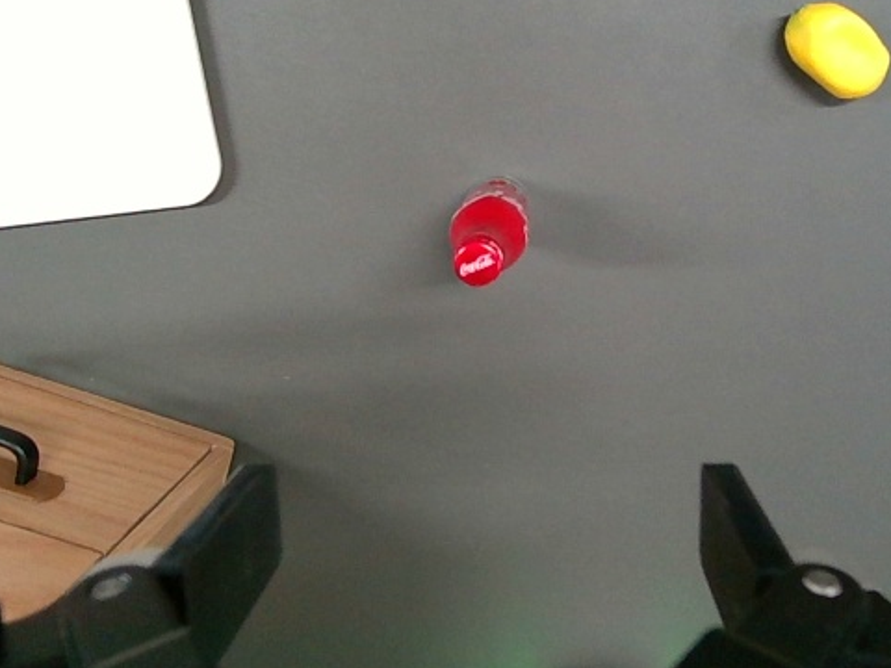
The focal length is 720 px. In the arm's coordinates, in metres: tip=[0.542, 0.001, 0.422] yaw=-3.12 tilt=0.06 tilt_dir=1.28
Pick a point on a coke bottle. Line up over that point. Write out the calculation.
Coke bottle: at (487, 232)
Spot straight below the gripper: (525, 203)
Gap right in the image ≈ -0.022 m
Gap up in the image ≈ -0.005 m
Image right, in the arm's axes = (cos(yaw), sin(yaw)) = (cos(-3.12), sin(-3.12)) = (-1.000, -0.022)
Image up, in the arm's axes = (-sin(yaw), cos(yaw)) = (0.022, -1.000)
Move = gap right × image right + gap up × image up = -0.022 × (-1.000, -0.022) + (-0.005) × (0.022, -1.000) = (0.022, 0.005) m
Target = tip + move = (0.542, 0.001) + (0.022, 0.005) = (0.564, 0.006) m
Length of the move = √(0.022² + 0.005²) = 0.023 m
Lined up to begin with (within 0.02 m)? 0.023 ≥ 0.02, so no
